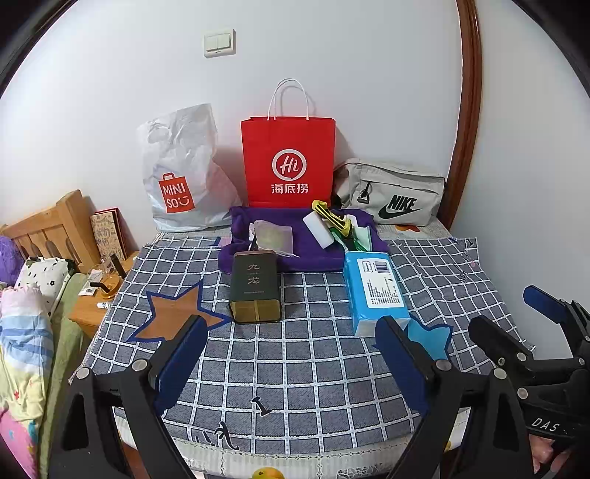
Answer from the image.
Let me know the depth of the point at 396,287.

about 35.3 cm

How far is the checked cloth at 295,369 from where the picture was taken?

about 30.3 cm

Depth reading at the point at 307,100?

about 52.4 cm

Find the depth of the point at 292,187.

about 57.0 cm

